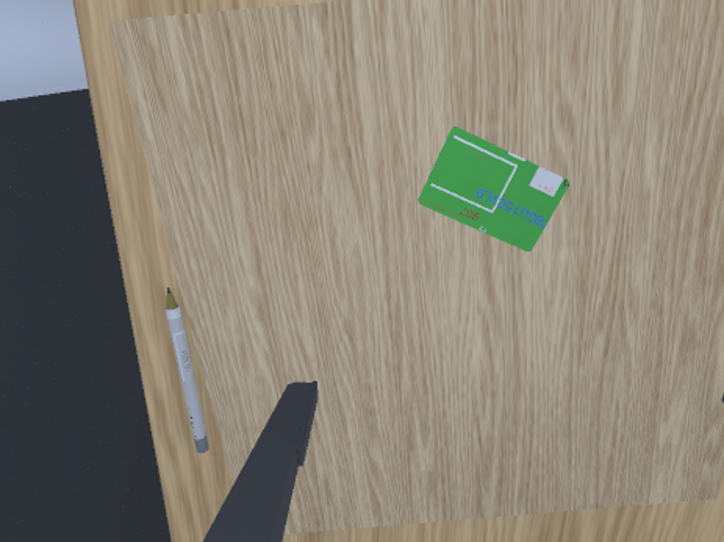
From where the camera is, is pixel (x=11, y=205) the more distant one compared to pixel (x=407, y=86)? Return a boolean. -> true
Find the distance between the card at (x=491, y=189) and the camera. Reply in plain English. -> Its depth is about 0.366 m.
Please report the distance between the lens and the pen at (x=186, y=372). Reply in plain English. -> Somewhere near 0.417 m.
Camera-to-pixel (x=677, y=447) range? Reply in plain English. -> It's roughly 0.435 m from the lens.
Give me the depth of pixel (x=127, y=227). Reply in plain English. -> About 0.388 m from the camera.
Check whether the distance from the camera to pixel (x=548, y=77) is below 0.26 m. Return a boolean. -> false
